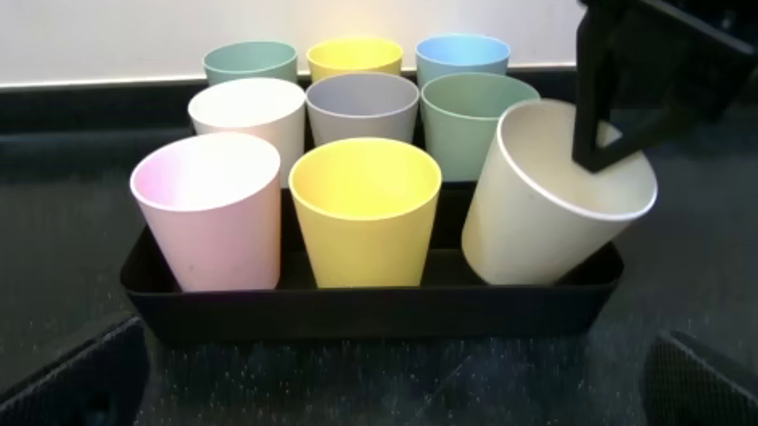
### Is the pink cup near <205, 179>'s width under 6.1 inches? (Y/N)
Y

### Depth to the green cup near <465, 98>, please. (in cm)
Roughly 36.0 centimeters from the viewpoint.

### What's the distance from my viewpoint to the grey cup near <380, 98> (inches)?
14.5 inches.

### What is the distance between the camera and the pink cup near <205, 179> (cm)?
Estimated at 29.6 centimeters.

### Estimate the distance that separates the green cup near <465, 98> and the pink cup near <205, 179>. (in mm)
It comes to 182 millimeters.

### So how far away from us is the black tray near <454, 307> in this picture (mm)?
That's 270 millimeters.

